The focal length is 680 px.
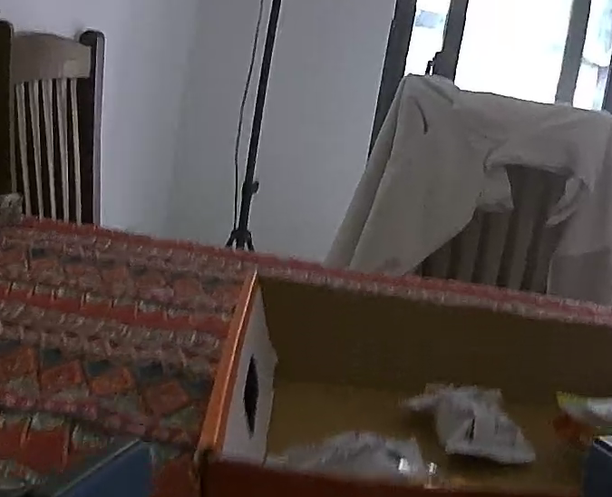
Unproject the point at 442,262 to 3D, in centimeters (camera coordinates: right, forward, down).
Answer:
(26.2, 128.8, 2.6)

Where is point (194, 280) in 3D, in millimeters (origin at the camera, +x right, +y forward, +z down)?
(-104, 627, 29)

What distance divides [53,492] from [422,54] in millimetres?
2092

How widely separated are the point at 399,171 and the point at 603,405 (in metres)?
0.926

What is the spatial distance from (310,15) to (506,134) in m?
0.894

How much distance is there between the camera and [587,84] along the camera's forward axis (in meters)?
2.042

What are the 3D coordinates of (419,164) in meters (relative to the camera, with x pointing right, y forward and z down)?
(0.210, 1.252, -0.158)

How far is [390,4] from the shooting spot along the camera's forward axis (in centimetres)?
192.6

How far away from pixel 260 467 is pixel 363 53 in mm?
1838

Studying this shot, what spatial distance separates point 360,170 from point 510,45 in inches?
25.28

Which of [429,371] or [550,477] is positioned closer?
[550,477]

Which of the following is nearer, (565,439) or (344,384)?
(565,439)

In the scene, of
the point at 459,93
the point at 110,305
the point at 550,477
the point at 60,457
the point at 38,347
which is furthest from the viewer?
the point at 459,93

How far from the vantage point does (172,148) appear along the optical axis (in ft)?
6.359

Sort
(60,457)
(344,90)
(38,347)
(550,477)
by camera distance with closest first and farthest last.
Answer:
(60,457), (550,477), (38,347), (344,90)

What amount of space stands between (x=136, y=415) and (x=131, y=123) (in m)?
1.270

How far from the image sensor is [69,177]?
1120mm

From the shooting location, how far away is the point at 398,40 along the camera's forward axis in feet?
6.478

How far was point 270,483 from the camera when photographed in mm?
240

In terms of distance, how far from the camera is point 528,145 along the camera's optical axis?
1218 mm

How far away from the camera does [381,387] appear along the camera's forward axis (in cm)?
46.9

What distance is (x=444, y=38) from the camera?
1976 mm
